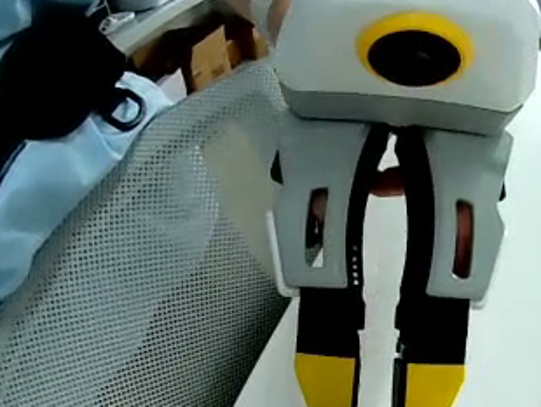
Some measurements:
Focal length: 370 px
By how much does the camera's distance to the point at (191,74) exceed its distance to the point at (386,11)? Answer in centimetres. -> ~147.3 centimetres
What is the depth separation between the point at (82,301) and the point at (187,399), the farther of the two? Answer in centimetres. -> ~3.9 centimetres
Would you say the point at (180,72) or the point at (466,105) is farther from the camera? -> the point at (180,72)
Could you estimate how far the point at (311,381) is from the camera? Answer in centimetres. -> ~11.3 centimetres
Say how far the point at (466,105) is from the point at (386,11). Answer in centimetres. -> ~4.2 centimetres
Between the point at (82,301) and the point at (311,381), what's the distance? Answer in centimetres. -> ~18.5 centimetres
